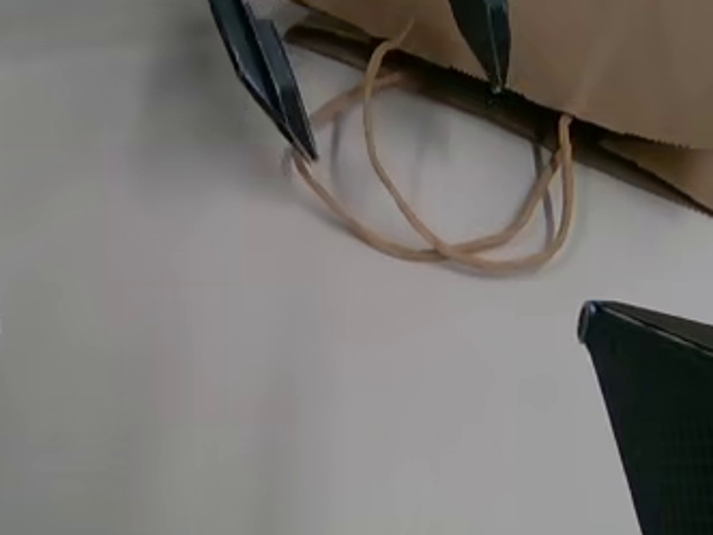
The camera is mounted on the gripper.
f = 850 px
Tell me which of the spot at [312, 316] and the spot at [632, 145] sits nearer to the lens.
1: the spot at [632, 145] 2: the spot at [312, 316]
2: the spot at [312, 316]

Is the spot at [241, 181] at less than 57 cm from the camera?
1: No 2: Yes
2: Yes

From where this photo was taken, how far away is the spot at [398, 209]?
1: 29.2 cm 2: 20.9 cm
1: 29.2 cm

Camera-to-spot at [228, 132] range?
1: 31.1 cm 2: 19.2 cm 3: 11.8 cm 4: 7.3 cm
1: 31.1 cm

